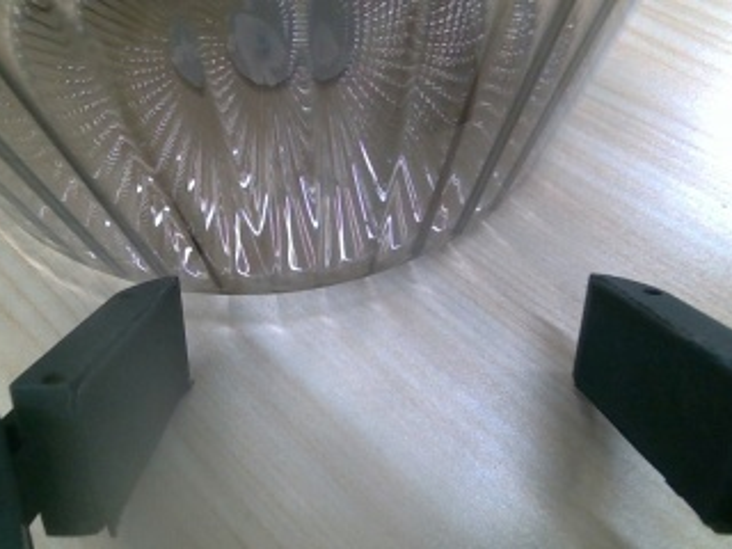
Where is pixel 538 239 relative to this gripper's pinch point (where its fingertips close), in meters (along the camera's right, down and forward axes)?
(0.039, -0.015, 0.008)

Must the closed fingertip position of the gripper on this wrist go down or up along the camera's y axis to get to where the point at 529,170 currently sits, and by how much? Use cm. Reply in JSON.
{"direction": "up", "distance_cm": 3.3}

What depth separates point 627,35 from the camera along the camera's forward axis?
0.522 feet

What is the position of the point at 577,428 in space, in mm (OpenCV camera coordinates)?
(41, 30, 100)

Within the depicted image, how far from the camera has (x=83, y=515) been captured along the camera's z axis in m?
0.06

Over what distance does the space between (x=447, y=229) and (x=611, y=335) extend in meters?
0.05

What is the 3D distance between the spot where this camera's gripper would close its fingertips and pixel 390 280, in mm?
6

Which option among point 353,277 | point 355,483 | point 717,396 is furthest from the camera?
point 353,277

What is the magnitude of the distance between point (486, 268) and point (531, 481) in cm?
4.6

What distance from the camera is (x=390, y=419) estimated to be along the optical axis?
0.10 m

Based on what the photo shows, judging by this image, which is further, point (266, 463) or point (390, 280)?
point (390, 280)

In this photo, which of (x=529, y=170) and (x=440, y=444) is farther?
(x=529, y=170)

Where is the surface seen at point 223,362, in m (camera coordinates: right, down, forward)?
(-0.030, 0.018, 0.102)

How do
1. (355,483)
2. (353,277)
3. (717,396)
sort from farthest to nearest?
(353,277) > (355,483) > (717,396)

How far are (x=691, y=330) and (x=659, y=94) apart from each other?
0.10 meters

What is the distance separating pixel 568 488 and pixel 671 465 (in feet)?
0.08

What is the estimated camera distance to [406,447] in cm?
9.6

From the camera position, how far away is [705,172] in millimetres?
133

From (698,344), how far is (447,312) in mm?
50

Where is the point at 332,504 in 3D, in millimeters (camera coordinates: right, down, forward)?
(-6, 42, 91)

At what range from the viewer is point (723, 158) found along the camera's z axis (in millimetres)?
135

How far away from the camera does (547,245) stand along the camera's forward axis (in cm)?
12.0

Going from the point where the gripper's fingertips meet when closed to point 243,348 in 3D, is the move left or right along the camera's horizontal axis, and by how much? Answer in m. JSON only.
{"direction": "left", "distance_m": 0.028}

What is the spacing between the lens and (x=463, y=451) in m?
0.10

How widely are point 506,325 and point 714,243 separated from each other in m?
0.06

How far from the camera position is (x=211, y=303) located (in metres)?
0.10
